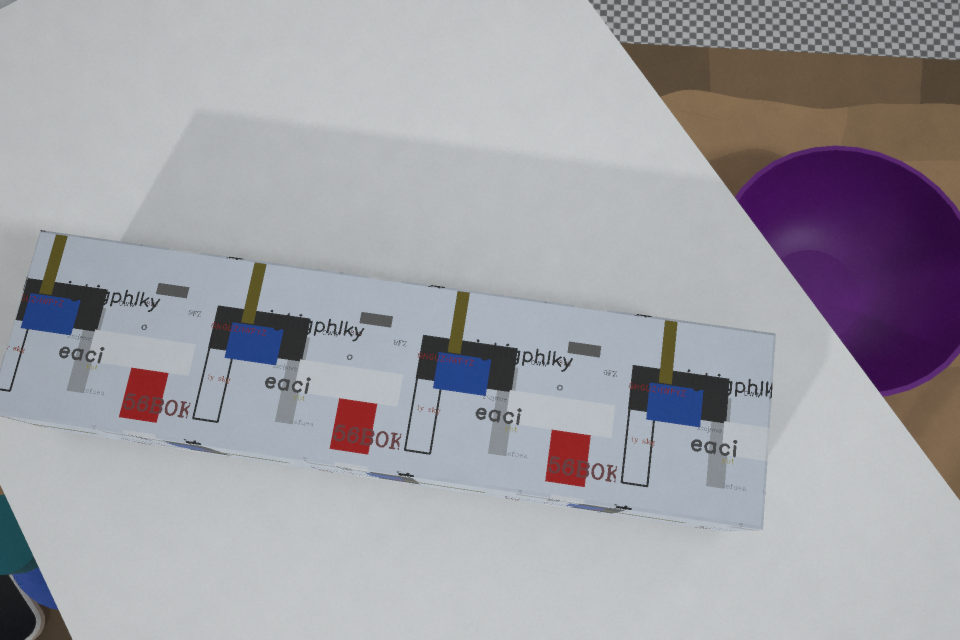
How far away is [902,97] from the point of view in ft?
1.948

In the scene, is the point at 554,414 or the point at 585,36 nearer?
the point at 554,414

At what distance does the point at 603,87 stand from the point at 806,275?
13.36 inches

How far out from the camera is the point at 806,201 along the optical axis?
1.814 feet

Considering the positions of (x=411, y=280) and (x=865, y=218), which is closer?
(x=411, y=280)

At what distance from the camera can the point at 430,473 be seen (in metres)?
0.204

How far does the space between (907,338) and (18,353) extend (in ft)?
1.613

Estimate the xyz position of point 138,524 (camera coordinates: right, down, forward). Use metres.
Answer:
(-0.094, 0.056, 0.237)

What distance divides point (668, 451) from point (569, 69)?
13.0cm

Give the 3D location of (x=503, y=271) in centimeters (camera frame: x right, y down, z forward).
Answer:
(0.7, -1.4, 25.5)

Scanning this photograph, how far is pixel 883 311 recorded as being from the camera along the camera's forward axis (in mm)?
548

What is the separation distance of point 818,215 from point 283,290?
17.30 inches

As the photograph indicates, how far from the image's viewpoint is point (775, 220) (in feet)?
1.825

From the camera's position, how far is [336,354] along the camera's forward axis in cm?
21.1

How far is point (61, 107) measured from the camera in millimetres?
269

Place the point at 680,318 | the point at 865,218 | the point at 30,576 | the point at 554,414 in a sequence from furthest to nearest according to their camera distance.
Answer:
1. the point at 865,218
2. the point at 30,576
3. the point at 680,318
4. the point at 554,414

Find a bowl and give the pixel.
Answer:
(867, 255)

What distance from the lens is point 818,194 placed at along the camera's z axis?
550 mm
